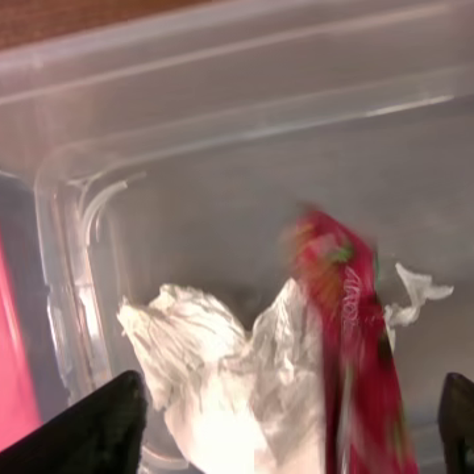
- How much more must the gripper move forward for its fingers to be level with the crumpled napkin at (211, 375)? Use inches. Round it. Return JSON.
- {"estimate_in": 3}
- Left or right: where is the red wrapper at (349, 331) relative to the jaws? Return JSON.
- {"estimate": "right"}
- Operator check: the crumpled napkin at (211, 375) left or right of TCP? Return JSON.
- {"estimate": "left"}
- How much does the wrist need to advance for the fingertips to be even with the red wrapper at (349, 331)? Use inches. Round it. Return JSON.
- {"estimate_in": 3}
